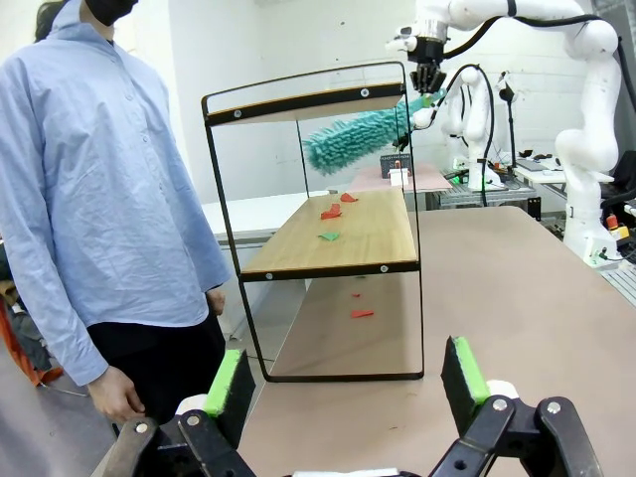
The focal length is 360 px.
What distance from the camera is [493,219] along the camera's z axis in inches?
37.67

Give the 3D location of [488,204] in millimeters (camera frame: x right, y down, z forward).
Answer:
(980, -230, 1910)

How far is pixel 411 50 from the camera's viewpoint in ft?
2.562

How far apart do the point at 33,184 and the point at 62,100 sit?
13.5 centimetres

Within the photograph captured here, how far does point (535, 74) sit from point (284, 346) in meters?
3.841

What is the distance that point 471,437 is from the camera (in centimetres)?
7.6

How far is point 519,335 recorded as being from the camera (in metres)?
0.456

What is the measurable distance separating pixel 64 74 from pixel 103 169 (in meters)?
0.180

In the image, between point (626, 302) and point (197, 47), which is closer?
point (626, 302)

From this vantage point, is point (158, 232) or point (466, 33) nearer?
point (158, 232)

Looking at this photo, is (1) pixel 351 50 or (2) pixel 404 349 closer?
(2) pixel 404 349

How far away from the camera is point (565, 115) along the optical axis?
9.918 ft

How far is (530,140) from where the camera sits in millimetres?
3187

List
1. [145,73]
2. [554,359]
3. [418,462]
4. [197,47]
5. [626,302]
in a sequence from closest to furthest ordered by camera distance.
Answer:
[418,462] → [554,359] → [626,302] → [145,73] → [197,47]

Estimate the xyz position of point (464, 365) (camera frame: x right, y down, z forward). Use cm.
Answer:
(4.9, 4.1, 11.0)

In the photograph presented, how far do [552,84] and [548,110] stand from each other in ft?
0.963

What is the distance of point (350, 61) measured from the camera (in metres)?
3.267

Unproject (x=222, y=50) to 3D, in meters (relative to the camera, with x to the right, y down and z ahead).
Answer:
(-0.720, -1.454, 2.370)

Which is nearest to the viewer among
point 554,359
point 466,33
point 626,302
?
point 554,359

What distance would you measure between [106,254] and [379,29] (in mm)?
3515

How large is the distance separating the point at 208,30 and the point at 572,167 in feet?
7.794

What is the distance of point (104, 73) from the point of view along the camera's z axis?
0.506 m

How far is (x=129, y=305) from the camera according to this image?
552mm
